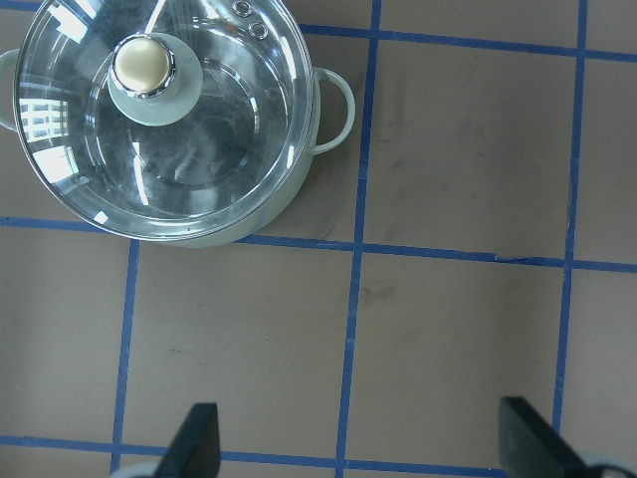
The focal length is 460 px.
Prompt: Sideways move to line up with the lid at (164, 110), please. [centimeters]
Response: Left: 12.7 centimeters.

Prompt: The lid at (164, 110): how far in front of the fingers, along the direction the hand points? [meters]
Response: 0.191 meters.

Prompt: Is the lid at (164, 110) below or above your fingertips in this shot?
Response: Above.

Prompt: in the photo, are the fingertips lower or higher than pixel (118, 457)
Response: Higher.

